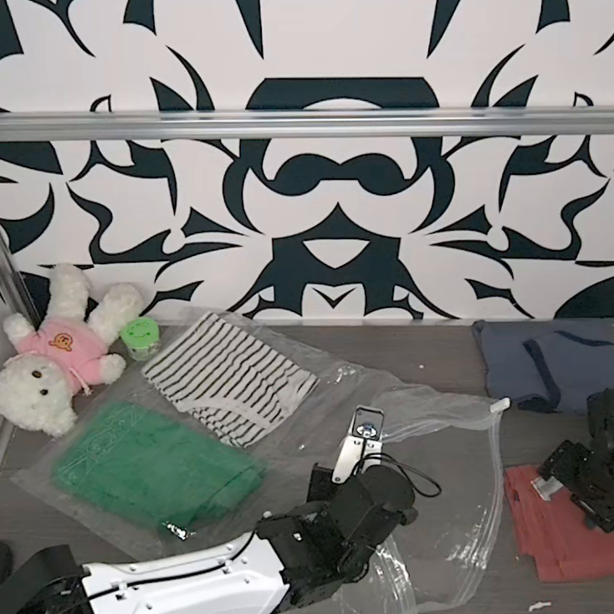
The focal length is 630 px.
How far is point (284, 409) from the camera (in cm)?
107.8
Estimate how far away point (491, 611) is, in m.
0.880
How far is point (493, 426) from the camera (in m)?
0.886
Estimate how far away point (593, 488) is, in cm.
83.9
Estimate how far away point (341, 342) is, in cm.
119.6
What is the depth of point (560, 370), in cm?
113.6
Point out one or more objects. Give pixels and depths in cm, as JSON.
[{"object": "striped white black garment", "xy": [244, 388], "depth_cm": 111.5}]
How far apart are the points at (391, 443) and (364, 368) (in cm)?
32.5
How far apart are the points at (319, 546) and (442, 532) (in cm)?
40.0
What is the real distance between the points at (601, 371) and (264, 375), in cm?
59.9
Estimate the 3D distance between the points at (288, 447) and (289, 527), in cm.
39.7
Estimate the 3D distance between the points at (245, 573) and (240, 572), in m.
0.004
